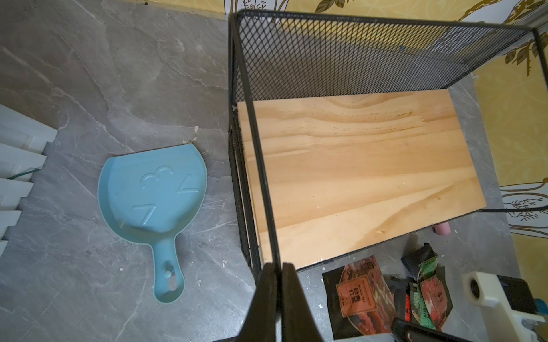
What distance separates point <159, 42> from the camera, in inches? Return JSON.
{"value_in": 13.1}
What is the distance between the blue dustpan seen at <151, 195> and the shelf seen at <356, 165>, measured point to point, in inches? Return JSON.
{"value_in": 11.4}
Check: point <232, 330> nearer than 30 inches to camera? Return JSON.
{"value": true}
